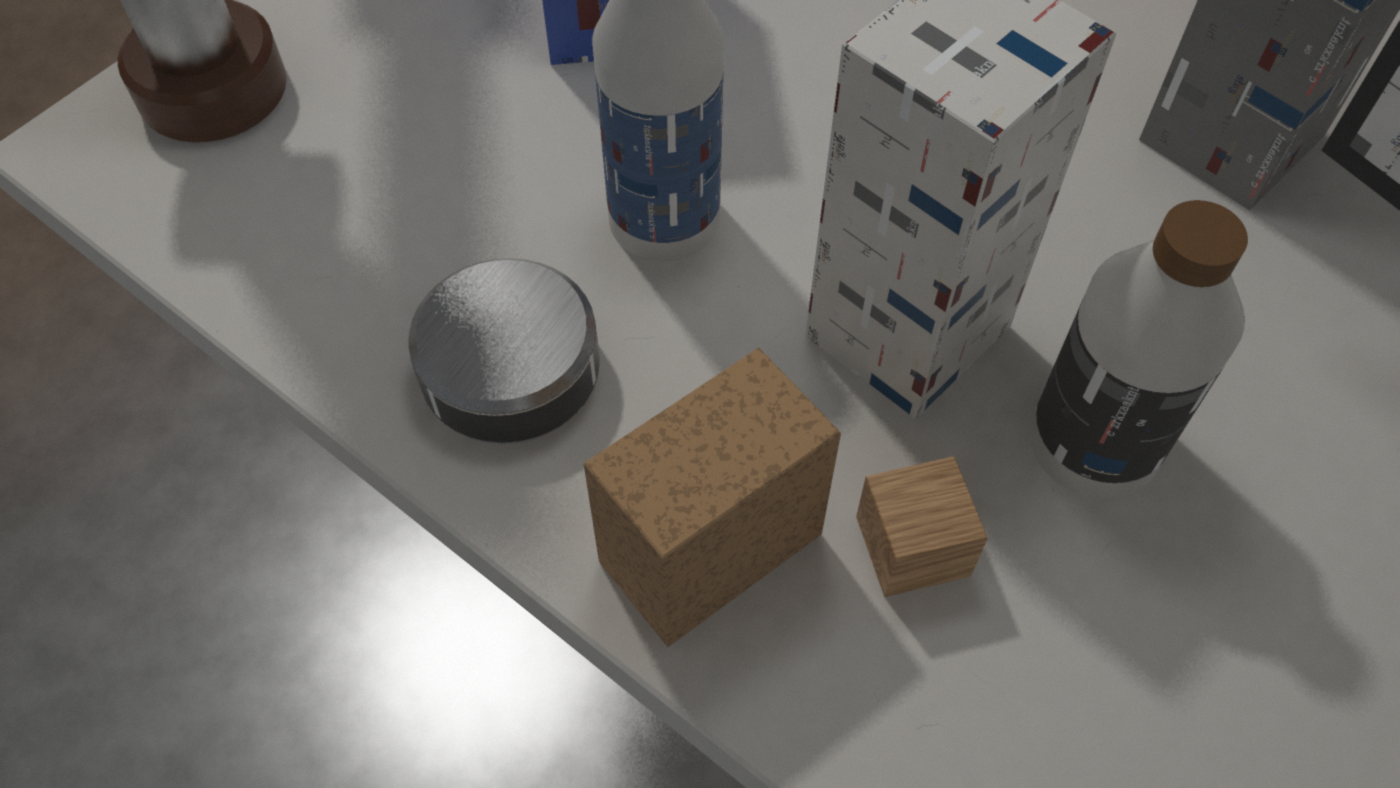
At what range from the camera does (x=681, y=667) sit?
1.768 ft

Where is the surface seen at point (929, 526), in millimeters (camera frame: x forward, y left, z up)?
(529, -94, -54)

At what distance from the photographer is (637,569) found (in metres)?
0.509

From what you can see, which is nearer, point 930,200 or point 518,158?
point 930,200

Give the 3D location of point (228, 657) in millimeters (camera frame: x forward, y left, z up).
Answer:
(1427, 519, -290)

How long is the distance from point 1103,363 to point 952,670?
0.462ft

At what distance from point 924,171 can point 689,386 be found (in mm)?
177

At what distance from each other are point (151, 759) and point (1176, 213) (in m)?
1.254

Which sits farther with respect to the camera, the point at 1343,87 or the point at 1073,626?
the point at 1343,87

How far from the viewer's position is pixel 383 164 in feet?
2.239

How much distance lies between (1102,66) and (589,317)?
244 mm

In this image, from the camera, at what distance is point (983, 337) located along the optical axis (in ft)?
1.972

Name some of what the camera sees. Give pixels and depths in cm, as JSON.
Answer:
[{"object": "cube", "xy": [920, 526], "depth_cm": 52.9}, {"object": "bottle", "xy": [1142, 354], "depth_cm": 49.0}]

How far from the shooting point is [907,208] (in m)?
0.501

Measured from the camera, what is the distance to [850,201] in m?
0.525

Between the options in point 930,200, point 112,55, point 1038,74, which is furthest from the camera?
point 112,55

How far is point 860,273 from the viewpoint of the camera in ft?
1.818

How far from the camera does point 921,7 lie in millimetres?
475
